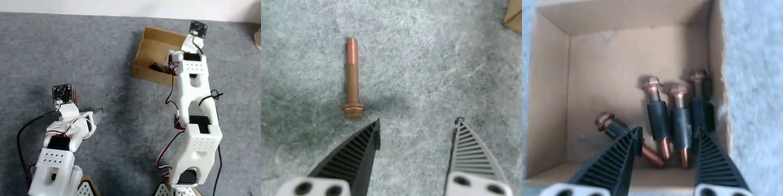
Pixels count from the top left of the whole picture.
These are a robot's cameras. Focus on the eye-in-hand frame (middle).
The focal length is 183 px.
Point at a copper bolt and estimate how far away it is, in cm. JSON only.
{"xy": [353, 77], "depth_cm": 16.3}
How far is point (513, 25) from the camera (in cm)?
20.2
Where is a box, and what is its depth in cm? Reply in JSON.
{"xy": [515, 16], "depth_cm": 19.2}
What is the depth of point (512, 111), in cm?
18.6
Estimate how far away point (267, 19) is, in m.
0.170
